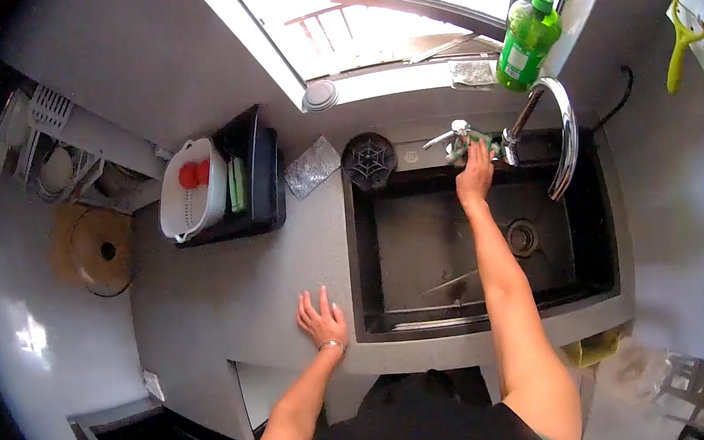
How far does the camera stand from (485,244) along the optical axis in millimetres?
421

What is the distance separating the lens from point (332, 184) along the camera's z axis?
62.3 cm

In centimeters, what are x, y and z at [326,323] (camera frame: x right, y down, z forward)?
(-5.8, 22.2, 54.8)

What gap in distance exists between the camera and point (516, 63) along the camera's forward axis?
0.351 m

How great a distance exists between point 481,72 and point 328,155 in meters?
0.396

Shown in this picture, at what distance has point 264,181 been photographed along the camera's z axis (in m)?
0.538

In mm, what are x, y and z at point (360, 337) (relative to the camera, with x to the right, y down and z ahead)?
(17, 259, 552)

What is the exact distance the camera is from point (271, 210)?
53.5cm

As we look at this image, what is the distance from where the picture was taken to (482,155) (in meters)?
0.505

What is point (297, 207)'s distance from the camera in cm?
63.4

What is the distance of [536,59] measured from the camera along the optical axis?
32.0 cm

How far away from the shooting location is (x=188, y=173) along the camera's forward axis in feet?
1.877

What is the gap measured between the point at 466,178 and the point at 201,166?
591 mm

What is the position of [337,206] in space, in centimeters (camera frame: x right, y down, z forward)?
(-3.2, -3.0, 60.7)
